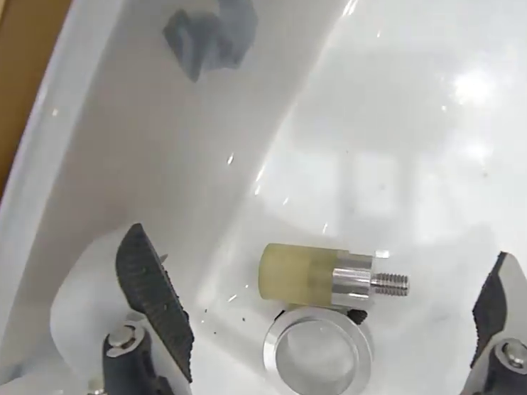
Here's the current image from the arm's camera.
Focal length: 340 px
Input: Would the short threaded stud make it through a 11 millimeters-wide passage? Answer in JSON.
Output: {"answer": false}
Input: Please, the length of the short threaded stud, in mm? Answer in JSON.
Output: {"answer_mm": 70}
